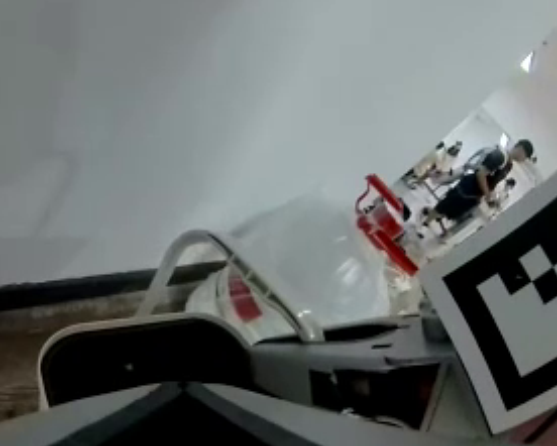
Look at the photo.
- depth check: the spot at (x=17, y=410) beyond the spot at (x=71, y=172)? Reply YES or NO.
= YES
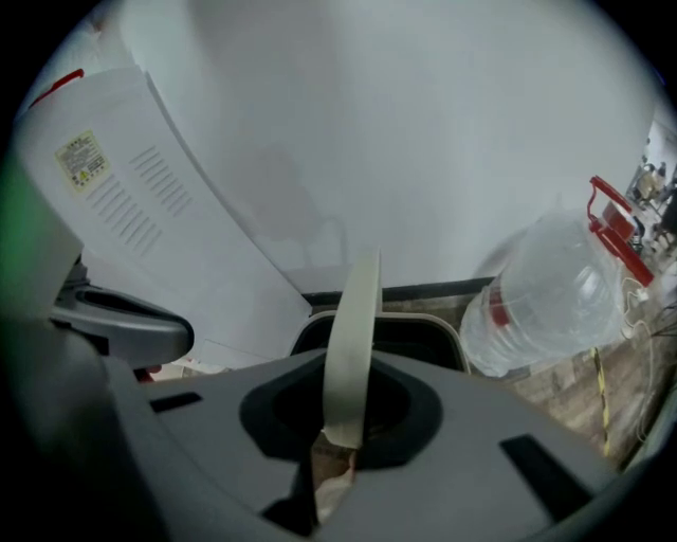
- depth check: the spot at (x=390, y=274) beyond the spot at (x=233, y=296)? Reply YES or NO.
= YES
